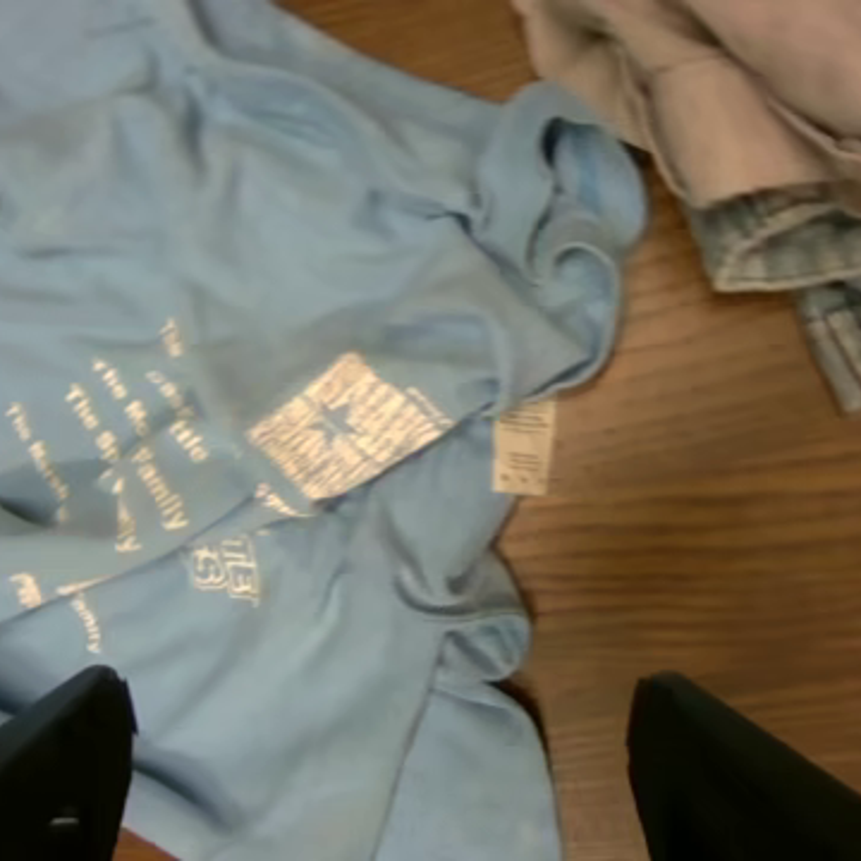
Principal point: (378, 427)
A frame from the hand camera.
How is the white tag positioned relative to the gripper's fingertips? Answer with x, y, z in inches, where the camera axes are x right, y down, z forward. (2.2, -1.4, 7.8)
